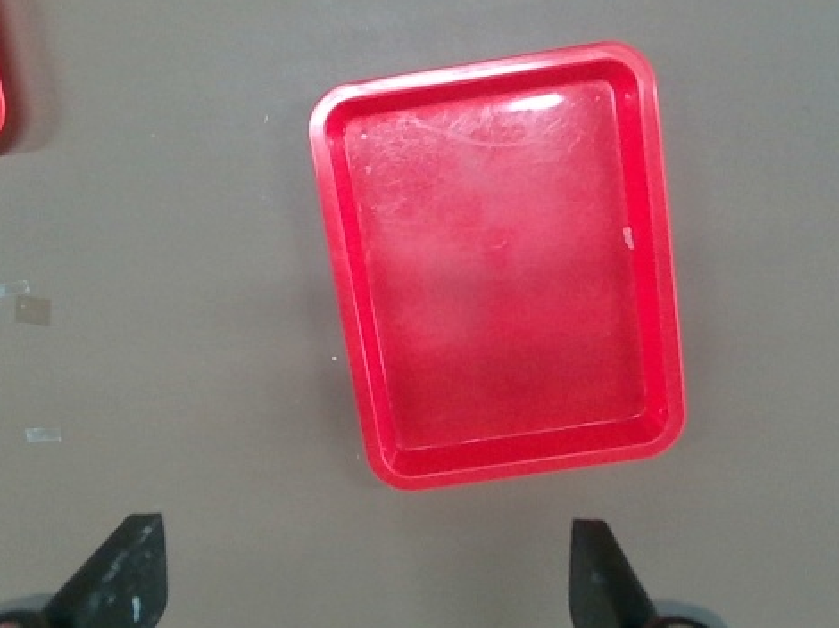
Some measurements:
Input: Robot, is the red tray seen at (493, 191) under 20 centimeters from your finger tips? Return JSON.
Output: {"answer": false}
